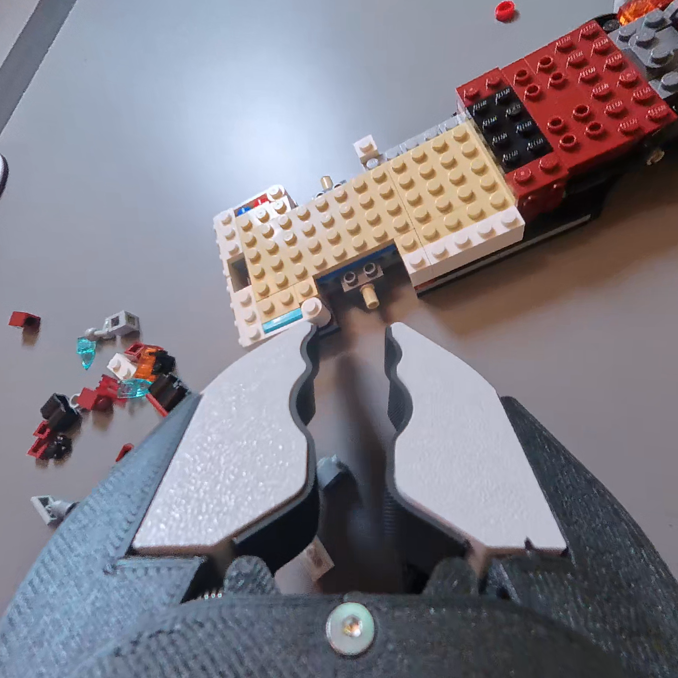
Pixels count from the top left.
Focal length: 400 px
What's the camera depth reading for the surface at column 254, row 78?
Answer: about 22.6 cm
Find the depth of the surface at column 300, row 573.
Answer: about 13.7 cm
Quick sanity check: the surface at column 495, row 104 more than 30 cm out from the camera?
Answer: no
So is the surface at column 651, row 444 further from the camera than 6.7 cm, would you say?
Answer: yes
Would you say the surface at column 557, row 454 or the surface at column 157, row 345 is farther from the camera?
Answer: the surface at column 157, row 345
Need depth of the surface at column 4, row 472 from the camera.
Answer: about 19.6 cm
